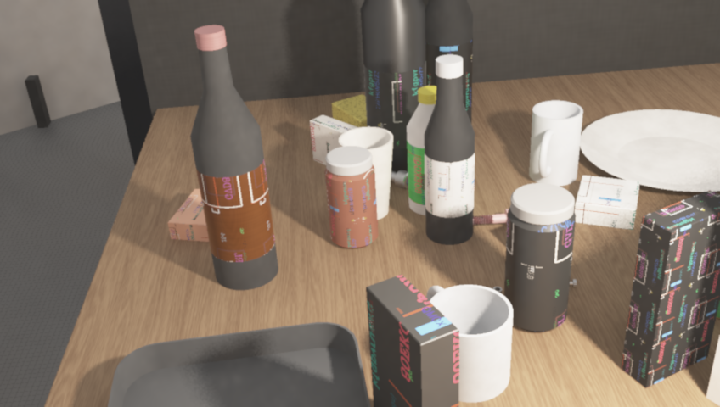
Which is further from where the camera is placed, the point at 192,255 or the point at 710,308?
the point at 192,255

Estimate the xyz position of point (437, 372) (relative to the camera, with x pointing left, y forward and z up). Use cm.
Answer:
(-5.9, 60.3, -12.9)

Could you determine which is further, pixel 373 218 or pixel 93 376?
pixel 373 218

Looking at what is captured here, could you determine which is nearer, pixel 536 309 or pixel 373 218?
pixel 536 309

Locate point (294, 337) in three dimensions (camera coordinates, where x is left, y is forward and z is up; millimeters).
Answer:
(68, 811, -138)

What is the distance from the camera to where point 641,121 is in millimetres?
1223

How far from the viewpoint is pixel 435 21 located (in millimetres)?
1162

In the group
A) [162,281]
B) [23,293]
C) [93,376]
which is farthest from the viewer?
[23,293]

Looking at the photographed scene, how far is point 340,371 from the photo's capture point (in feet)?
2.588

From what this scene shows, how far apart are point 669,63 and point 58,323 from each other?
6.205ft

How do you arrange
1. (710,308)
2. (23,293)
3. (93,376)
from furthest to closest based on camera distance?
(23,293) > (93,376) > (710,308)

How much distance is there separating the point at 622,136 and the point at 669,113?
0.096 metres

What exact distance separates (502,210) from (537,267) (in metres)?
0.270

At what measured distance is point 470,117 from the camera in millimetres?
1257

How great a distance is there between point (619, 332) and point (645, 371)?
0.083 meters

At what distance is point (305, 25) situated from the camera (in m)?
1.365

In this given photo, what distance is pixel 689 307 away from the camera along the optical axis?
72.4cm

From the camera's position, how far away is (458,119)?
2.982ft

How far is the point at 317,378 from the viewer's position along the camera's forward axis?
78.2cm

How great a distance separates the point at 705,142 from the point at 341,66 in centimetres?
61.3

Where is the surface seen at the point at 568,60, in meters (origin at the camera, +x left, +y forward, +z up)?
(-0.378, 1.434, 0.260)

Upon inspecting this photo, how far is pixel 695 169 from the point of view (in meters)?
1.106

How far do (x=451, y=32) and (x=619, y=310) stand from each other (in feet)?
1.651
